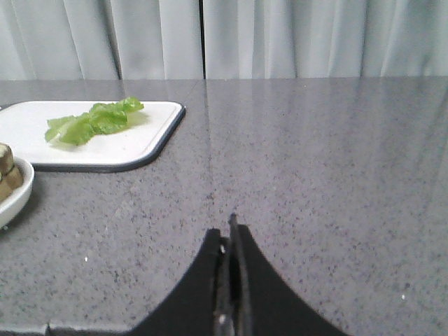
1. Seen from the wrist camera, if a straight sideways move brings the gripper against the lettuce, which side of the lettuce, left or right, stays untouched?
Left.
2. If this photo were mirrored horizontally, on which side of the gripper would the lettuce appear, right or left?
Right.
